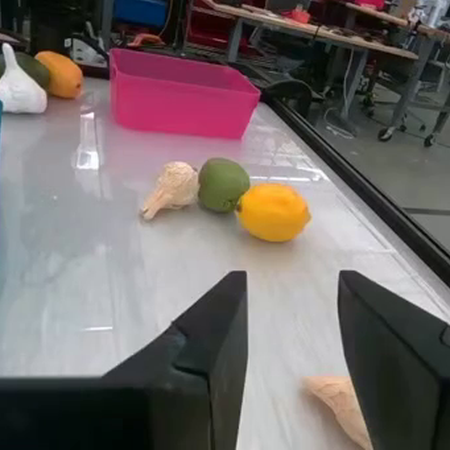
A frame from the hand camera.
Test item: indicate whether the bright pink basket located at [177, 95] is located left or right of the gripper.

Left.

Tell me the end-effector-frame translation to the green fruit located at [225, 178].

3.6 centimeters to the left, 5.2 centimeters down, 28.5 centimeters forward.

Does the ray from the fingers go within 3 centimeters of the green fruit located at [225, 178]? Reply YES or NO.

NO.

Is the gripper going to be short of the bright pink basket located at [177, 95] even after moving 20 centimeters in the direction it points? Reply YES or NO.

YES.

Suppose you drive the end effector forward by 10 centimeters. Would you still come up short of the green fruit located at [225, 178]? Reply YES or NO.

YES.

